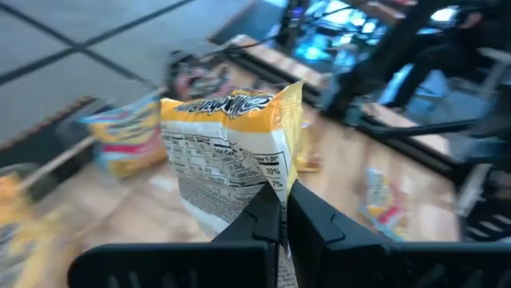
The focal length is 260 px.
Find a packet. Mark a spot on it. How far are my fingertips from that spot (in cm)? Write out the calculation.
Where the fingertips would meet: at (281, 192), depth ≈ 11.0 cm
Packet: at (124, 127), depth ≈ 42.8 cm
Ahead = object depth − fingertip depth = 42.8 − 11.0 = 31.8 cm
Right of the fingertips ≈ -23.1 cm
Down from the fingertips ≈ -5.1 cm
Distance = √(ahead² + right² + down²) = √(31.8² + (-23.1)² + (-5.1)²) = 39.6 cm
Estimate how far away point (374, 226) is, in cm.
51.9
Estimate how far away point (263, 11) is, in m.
3.007
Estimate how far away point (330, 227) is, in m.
0.065
